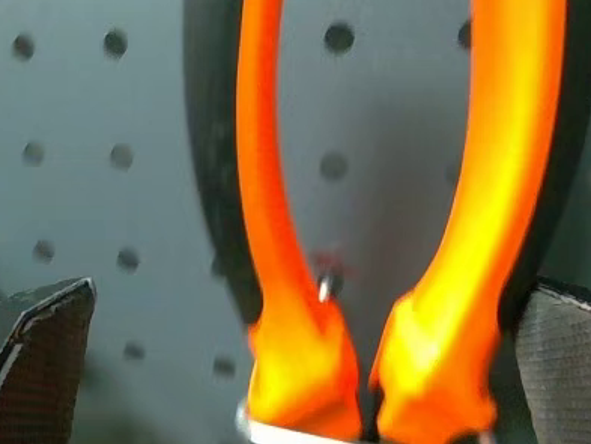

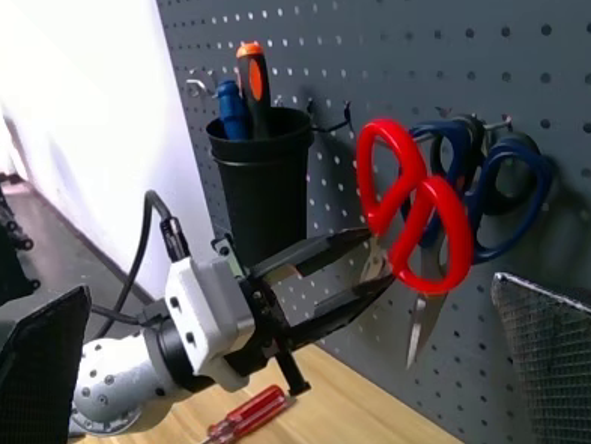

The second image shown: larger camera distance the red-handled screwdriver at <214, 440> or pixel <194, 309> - the red-handled screwdriver at <214, 440>
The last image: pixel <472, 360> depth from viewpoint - 483 millimetres
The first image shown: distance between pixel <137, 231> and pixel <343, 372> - 74 millimetres
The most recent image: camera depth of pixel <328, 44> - 478 millimetres
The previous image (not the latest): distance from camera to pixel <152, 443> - 169 millimetres
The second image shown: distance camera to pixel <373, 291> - 379 millimetres
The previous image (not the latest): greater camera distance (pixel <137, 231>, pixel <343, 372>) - pixel <137, 231>
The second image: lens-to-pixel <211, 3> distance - 598 millimetres
